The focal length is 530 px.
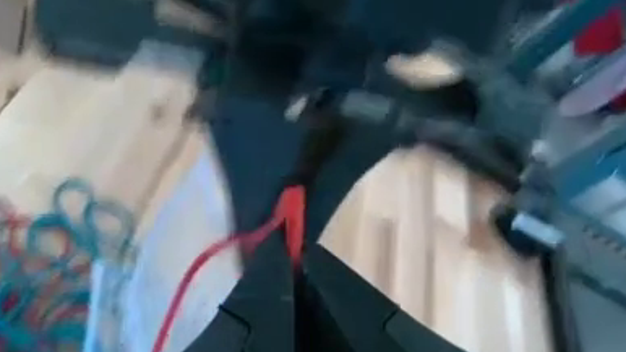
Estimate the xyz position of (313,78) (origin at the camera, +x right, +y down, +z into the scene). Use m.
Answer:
(0.000, -0.032, 0.173)

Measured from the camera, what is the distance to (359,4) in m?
0.123

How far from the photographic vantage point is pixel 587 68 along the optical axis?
2.769 meters

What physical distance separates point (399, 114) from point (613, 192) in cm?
151.5

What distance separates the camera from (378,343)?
0.067 meters

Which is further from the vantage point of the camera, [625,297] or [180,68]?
[625,297]

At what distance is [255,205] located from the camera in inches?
7.06

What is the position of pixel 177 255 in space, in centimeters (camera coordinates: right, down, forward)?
(-9.9, 5.8, 37.5)

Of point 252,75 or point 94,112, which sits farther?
point 94,112

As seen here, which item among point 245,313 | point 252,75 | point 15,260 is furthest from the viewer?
point 15,260

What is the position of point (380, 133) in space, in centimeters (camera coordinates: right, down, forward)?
(2.1, -1.4, 17.9)

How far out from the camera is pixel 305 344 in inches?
3.42

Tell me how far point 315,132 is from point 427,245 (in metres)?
0.372

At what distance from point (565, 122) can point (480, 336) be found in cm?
249.1

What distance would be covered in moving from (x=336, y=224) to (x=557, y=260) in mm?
267

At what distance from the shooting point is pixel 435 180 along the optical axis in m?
0.593

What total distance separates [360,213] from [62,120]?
275mm

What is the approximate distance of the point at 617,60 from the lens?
264.3 cm

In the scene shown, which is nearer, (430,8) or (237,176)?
(430,8)

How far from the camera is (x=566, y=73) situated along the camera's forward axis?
112.63 inches

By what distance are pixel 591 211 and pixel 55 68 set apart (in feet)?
4.671

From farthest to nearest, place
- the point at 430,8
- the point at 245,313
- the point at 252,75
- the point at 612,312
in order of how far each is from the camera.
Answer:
the point at 612,312 > the point at 252,75 > the point at 430,8 > the point at 245,313

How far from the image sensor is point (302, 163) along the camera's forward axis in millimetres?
184
